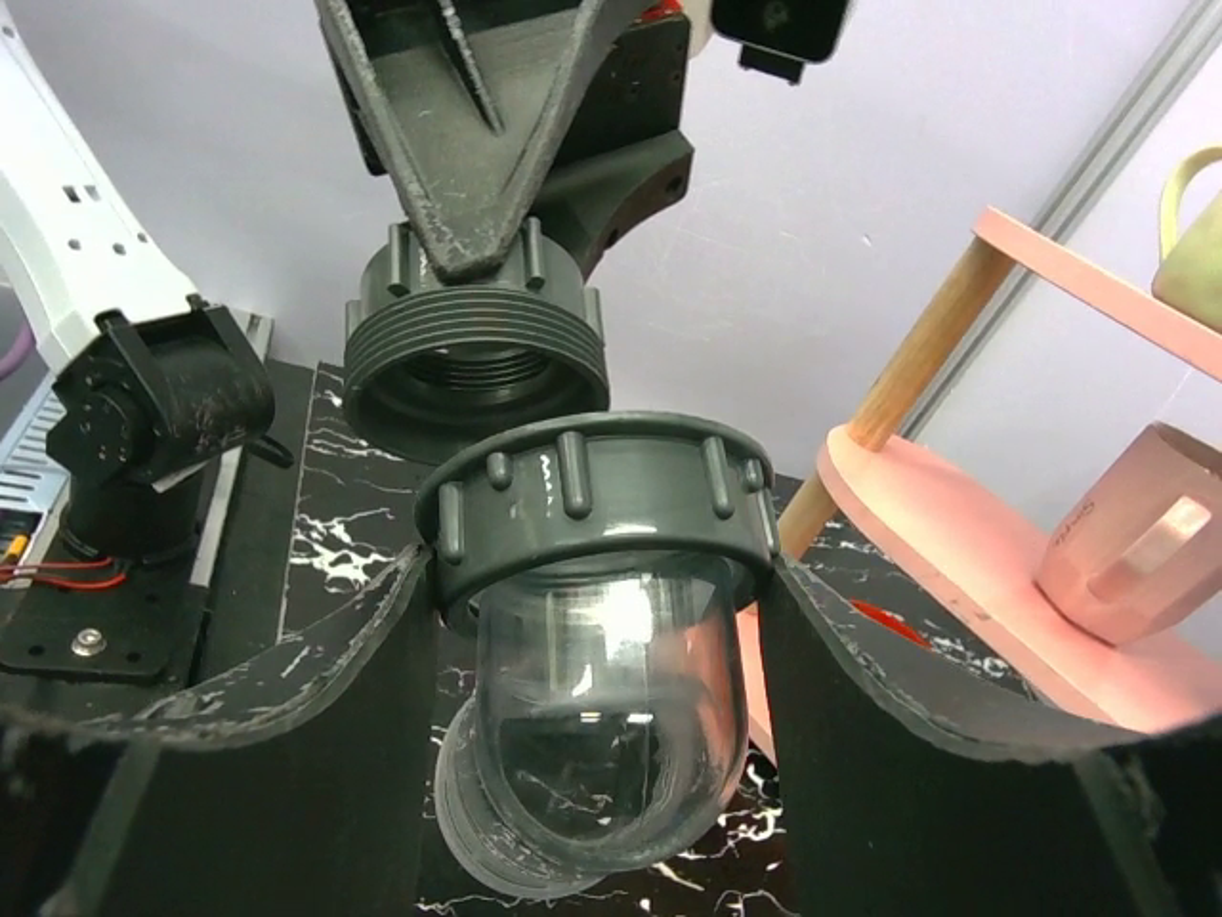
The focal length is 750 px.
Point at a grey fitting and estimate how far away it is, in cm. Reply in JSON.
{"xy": [409, 390], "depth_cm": 16.7}
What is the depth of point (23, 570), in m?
0.390
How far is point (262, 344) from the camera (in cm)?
65.6
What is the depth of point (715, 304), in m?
0.770
